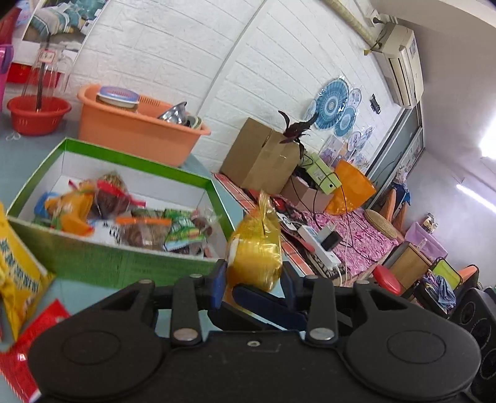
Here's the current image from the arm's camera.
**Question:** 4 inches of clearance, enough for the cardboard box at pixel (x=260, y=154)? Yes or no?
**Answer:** No

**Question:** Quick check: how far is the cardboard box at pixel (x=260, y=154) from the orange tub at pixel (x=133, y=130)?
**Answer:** I'd say 19.4 inches.

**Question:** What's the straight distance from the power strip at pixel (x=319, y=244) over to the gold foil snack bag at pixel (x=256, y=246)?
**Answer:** Around 24.9 inches, point to point.

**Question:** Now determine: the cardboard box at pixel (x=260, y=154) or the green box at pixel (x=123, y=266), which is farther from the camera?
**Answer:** The more distant is the cardboard box.

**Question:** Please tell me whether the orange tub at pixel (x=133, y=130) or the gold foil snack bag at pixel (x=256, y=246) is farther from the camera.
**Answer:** That would be the orange tub.

